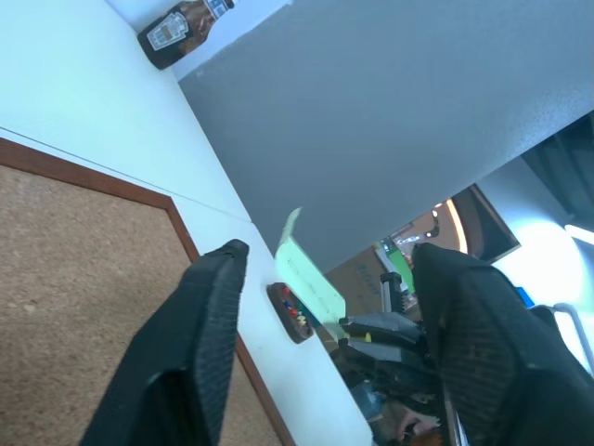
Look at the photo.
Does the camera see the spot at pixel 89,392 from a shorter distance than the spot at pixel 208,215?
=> yep
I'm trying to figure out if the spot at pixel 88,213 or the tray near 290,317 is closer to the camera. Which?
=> the spot at pixel 88,213
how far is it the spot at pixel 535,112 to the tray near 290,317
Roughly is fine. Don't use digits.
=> seventy-three centimetres
